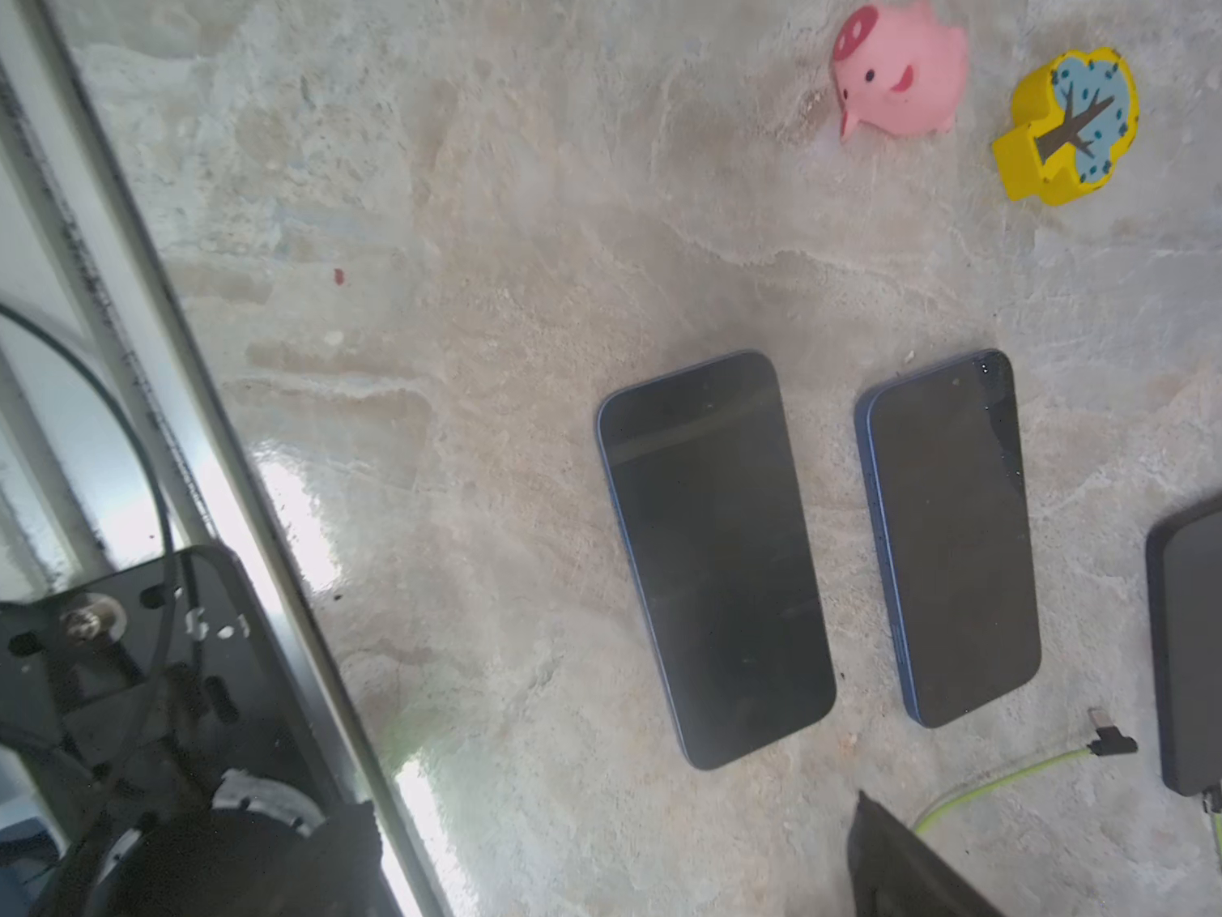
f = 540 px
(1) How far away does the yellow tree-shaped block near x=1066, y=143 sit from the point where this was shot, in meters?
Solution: About 0.208 m.
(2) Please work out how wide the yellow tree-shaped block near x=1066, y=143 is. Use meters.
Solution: Approximately 0.058 m.
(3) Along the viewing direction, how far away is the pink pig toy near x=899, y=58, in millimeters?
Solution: About 177 mm from the camera.
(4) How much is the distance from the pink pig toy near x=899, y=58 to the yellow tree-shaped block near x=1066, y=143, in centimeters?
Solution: Around 8.7 cm.
